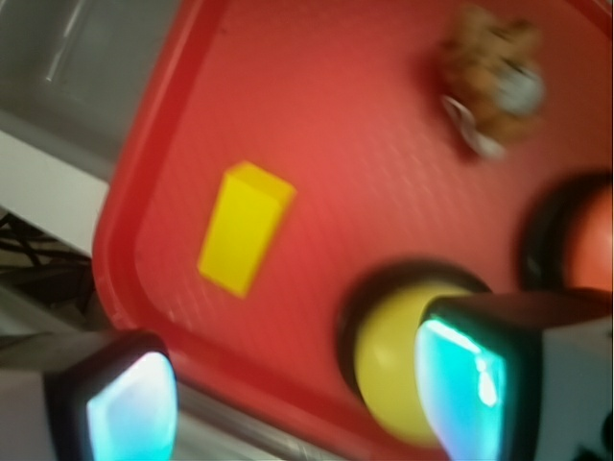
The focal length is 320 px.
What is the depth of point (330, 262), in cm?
16.4
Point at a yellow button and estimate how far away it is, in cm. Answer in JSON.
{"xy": [397, 370], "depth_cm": 13.1}
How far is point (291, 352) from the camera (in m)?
0.169
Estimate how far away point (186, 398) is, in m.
0.166
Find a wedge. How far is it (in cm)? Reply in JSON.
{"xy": [245, 226], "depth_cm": 15.3}
